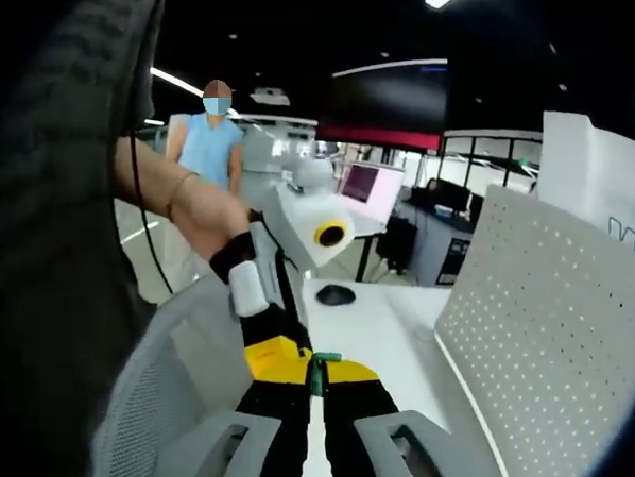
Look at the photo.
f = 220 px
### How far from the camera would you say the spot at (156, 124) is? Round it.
Approx. 382 centimeters.

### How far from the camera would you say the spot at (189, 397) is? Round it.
Approx. 20 centimeters.

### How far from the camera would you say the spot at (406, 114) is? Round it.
Approx. 60 centimeters.

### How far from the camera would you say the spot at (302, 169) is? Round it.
Approx. 18 centimeters.

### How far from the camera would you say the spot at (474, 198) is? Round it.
Approx. 328 centimeters.

